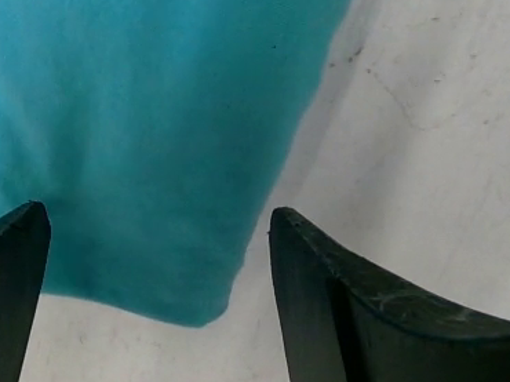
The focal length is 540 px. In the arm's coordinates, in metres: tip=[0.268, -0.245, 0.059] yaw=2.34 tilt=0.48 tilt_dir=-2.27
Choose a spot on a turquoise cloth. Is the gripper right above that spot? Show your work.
Turquoise cloth: at (80, 18)
Spot straight below the gripper: (156, 217)
Offset right in the image ≈ -0.016 m
Offset up in the image ≈ 0.056 m
Image right, in the arm's axes = (cos(yaw), sin(yaw)) = (cos(2.34), sin(2.34)) = (-0.696, 0.718)
Image up, in the arm's axes = (-sin(yaw), cos(yaw)) = (-0.718, -0.696)
Move = offset right × image right + offset up × image up = -0.016 × (-0.696, 0.718) + 0.056 × (-0.718, -0.696) = (-0.029, -0.050) m
Target = tip + move = (0.268, -0.245) + (-0.029, -0.050) = (0.239, -0.295) m
Length of the move = √((-0.029)² + (-0.050)²) = 0.058 m
Lined up (within 0.02 m)? 0.058 ≥ 0.02, so no
